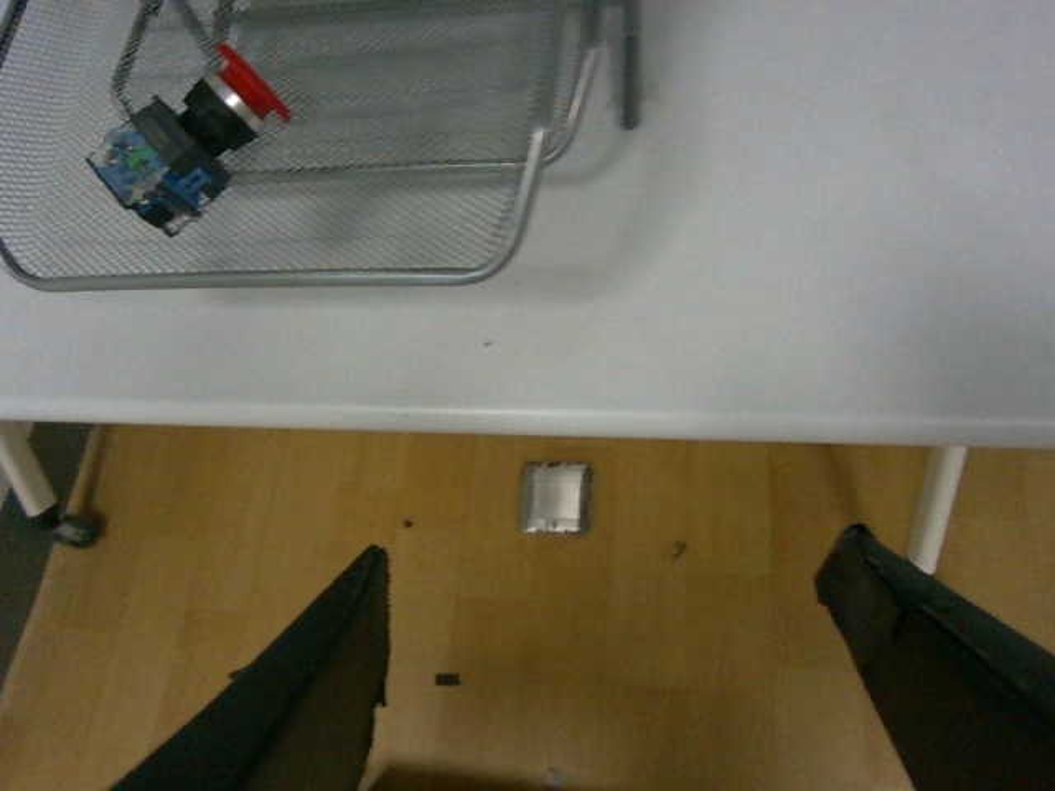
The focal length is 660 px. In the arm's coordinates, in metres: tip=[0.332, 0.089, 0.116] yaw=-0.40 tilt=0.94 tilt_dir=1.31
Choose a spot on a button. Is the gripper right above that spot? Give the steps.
Button: pixel (180, 140)
Going straight down, the gripper lands at: (651, 671)
Error right in the image ≈ -0.175 m
Error up in the image ≈ 0.190 m
Image right, in the arm's axes = (cos(yaw), sin(yaw)) = (cos(-0.40), sin(-0.40)) = (0.921, -0.389)
Image up, in the arm's axes = (-sin(yaw), cos(yaw)) = (0.389, 0.921)
Move = error right × image right + error up × image up = -0.175 × (0.921, -0.389) + 0.190 × (0.389, 0.921) = (-0.087, 0.243) m
New position = tip + move = (0.332, 0.089) + (-0.087, 0.243) = (0.245, 0.332) m
Distance to move = √((-0.087)² + 0.243²) = 0.258 m
Lined up (within 0.02 m)? 0.258 ≥ 0.02, so no
